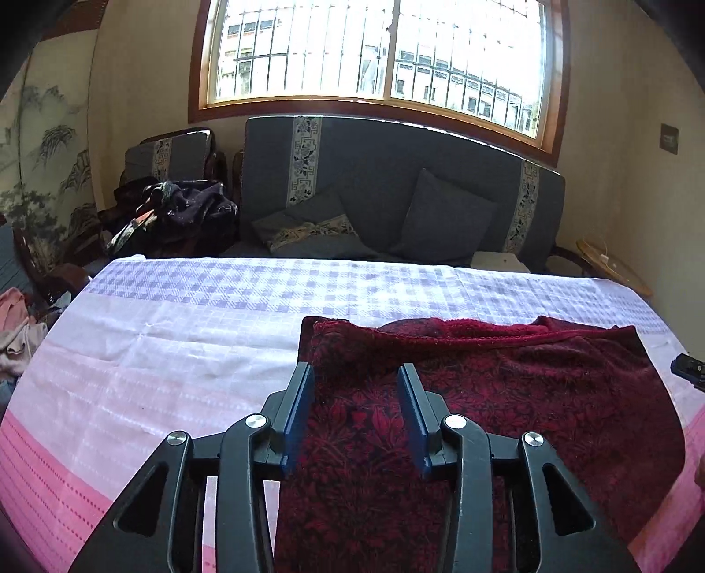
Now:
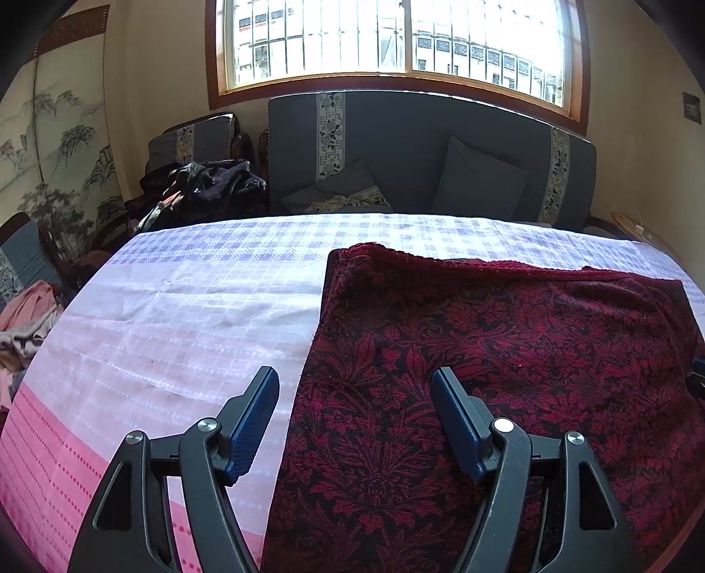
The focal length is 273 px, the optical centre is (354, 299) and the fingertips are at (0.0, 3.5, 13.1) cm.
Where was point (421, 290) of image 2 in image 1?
[384, 362]
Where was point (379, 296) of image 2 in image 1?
[349, 368]
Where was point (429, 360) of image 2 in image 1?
[391, 417]
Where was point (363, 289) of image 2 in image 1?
[336, 363]
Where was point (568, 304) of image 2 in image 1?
[512, 370]
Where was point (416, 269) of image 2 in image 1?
[380, 345]
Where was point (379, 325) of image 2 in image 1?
[348, 392]
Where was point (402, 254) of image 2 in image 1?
[370, 331]
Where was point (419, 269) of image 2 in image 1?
[383, 345]
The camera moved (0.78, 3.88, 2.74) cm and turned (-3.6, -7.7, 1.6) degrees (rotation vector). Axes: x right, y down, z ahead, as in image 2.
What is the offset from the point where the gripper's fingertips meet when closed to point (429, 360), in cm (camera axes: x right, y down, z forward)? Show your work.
In image 1: (391, 417)
Lens distortion: too large to triangulate
Estimated depth ≈ 12.9 cm
Right of the camera ≈ 3.7 cm
Down from the camera ≈ 3.0 cm
From the fingertips = (right, down, depth) − fingertips = (3.7, 3.0, 12.9) − (0.0, 3.5, 13.1) = (3.7, -0.5, -0.2) cm
Between the fingers? maybe
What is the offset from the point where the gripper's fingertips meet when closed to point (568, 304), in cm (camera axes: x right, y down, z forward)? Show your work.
In image 1: (512, 370)
Lens distortion: too large to triangulate
Estimated depth ≈ 14.2 cm
Right of the camera ≈ 14.4 cm
Down from the camera ≈ 0.3 cm
From the fingertips = (right, down, depth) − fingertips = (14.4, 0.3, 14.2) − (0.0, 3.5, 13.1) = (14.4, -3.2, 1.1) cm
Between the fingers? no
